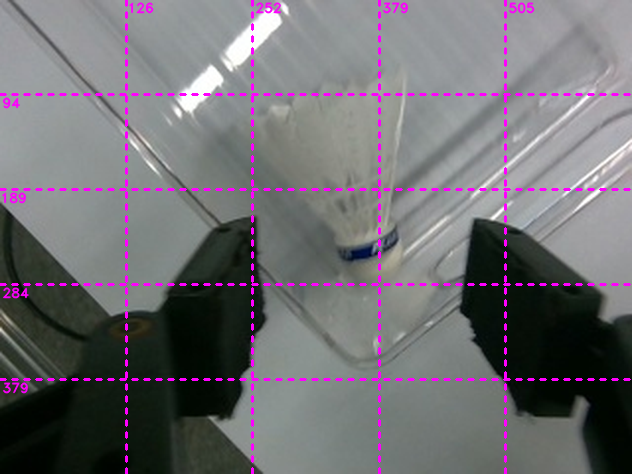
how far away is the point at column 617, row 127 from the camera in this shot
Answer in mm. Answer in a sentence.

I'd estimate 183 millimeters.

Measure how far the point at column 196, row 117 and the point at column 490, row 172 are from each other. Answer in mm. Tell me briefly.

Somewhere around 134 millimeters.

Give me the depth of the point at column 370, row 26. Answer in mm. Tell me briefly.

Around 183 millimeters.

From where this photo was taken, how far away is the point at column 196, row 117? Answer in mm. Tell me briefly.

193 millimeters.

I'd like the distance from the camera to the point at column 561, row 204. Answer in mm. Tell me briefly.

Around 189 millimeters.

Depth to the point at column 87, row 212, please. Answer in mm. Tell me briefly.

Approximately 202 millimeters.

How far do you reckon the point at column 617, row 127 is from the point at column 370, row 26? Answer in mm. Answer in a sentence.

They're about 116 millimeters apart.

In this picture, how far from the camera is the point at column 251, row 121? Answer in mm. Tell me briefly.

Looks like 190 millimeters.

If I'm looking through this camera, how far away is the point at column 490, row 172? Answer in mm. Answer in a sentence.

It's 189 millimeters away.

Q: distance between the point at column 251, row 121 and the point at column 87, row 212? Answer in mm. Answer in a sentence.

I get 89 millimeters.

